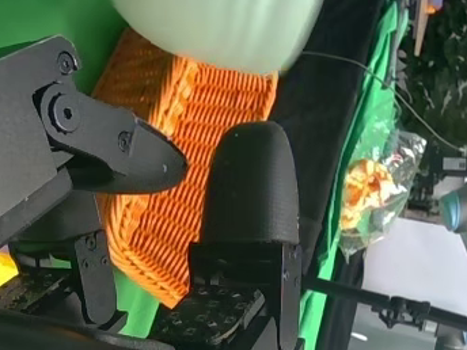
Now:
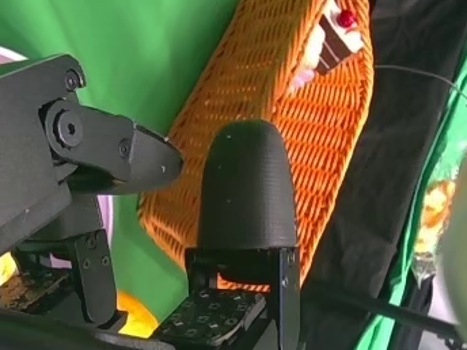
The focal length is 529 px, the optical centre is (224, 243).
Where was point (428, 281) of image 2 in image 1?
[357, 256]
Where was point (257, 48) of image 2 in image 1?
hidden
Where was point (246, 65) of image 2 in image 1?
[148, 51]
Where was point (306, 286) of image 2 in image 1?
hidden
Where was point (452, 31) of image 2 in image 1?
[363, 18]
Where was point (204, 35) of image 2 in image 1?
[107, 24]
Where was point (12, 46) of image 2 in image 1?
out of view
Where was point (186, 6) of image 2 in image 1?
out of view
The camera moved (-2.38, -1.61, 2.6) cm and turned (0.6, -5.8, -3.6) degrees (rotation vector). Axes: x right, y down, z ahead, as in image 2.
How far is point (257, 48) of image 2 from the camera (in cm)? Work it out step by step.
Match in image 1: hidden, so can't triangulate
Depth by eye ~ 37.5 cm
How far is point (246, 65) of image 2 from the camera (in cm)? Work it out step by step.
Match in image 1: (148, 51)
Lens distortion: small
Without the rotation = (148, 51) rotated by (-0.6, 5.8, 3.6) degrees = (214, 56)
Shift in x = 214 - 246 = -32 px
Pixels from centre = 214 - 224 = -10 px
Depth = (focal length * move right - pixels from centre * move ahead) / shift = (529 * (-2.38) - (-10) * 2.6) / (-32) = (-1259.02 - (-26)) / (-32) = -1233.02 / (-32) = 38.5 cm
